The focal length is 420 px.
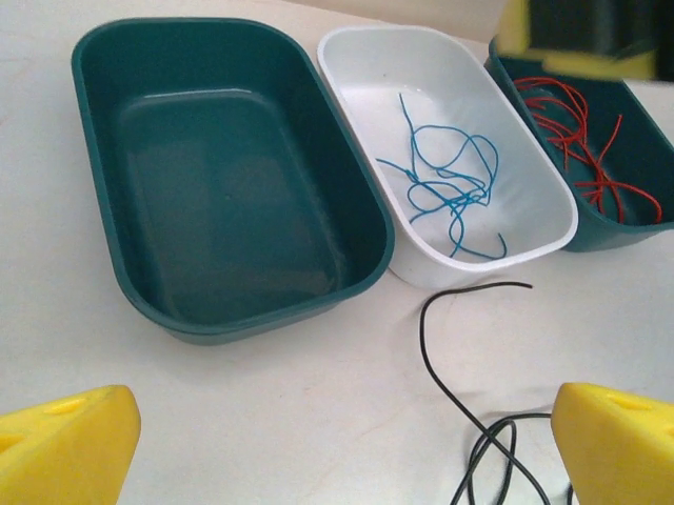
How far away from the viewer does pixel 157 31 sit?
30.1 centimetres

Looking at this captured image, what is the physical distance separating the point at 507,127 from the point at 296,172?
0.633 feet

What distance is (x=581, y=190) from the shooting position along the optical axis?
0.436m

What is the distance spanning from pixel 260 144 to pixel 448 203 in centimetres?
17.1

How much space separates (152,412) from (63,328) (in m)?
0.075

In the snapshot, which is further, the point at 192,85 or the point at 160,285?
the point at 192,85

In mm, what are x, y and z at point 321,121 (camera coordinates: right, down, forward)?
(-12, -100, 316)

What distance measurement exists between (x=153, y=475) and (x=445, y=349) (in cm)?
20.7

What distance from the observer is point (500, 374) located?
31.2 centimetres

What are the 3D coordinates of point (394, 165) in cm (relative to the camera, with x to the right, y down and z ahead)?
(5.2, -7.9, 37.9)

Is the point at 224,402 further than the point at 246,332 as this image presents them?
Yes

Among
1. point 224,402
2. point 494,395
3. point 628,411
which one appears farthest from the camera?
point 494,395

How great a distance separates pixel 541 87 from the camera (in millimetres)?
491

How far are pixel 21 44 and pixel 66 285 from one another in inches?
8.82

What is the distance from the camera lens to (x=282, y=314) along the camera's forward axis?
8.71 inches

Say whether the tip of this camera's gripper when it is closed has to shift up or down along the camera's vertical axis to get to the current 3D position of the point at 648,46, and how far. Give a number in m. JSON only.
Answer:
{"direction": "up", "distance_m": 0.119}

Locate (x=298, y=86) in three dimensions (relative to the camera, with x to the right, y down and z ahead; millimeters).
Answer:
(-32, -135, 337)

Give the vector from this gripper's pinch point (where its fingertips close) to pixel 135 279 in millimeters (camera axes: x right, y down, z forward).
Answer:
(-112, -20, 132)

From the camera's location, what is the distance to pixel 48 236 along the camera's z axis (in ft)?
0.888

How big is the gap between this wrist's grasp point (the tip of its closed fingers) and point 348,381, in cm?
19.2

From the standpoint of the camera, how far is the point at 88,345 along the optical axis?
0.247 metres

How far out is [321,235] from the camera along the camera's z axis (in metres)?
0.322

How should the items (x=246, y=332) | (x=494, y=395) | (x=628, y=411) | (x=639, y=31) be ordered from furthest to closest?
(x=494, y=395)
(x=246, y=332)
(x=639, y=31)
(x=628, y=411)

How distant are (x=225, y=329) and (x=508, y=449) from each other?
0.215 meters

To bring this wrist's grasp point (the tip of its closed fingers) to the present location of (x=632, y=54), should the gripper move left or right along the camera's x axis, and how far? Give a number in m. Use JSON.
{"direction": "right", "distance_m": 0.120}

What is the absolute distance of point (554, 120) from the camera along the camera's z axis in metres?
0.476
